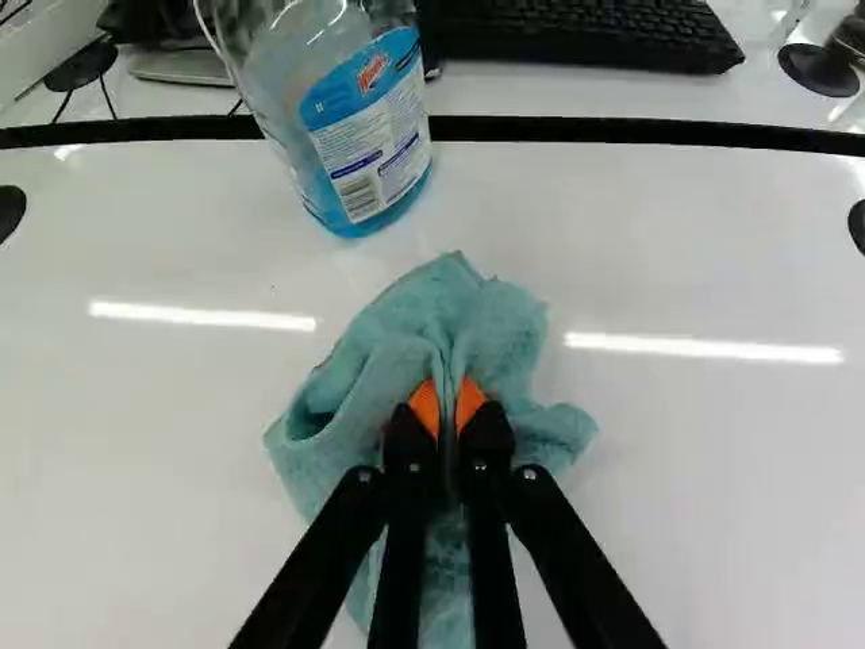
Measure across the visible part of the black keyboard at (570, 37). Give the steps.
Physical size ≈ 29.6 cm
Endpoints: (431, 37), (731, 37)
Size in the image = 731 − 431 = 300 px
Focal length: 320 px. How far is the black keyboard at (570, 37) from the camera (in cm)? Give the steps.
Depth = focal length × physical size / size in the image = 320 × 29.6 / 300 = 31.6 cm
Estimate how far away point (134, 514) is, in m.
0.197
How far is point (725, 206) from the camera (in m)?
0.269
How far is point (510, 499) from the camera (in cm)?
11.4
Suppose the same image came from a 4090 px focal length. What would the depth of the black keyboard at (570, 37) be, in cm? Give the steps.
Depth = focal length × physical size / size in the image = 4090 × 29.6 / 300 = 403.5 cm
